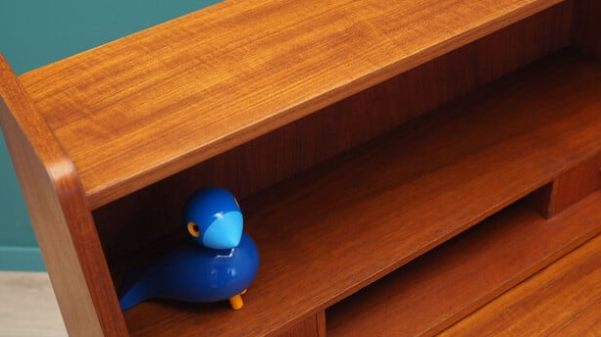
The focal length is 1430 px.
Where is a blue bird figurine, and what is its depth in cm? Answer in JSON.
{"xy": [202, 257], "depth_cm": 152.2}
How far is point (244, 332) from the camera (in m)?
1.540
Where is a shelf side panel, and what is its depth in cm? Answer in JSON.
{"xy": [67, 240], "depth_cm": 134.4}
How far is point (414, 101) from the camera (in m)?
1.799
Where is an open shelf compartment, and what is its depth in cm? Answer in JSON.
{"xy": [387, 173], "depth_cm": 172.9}
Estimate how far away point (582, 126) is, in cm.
180.6
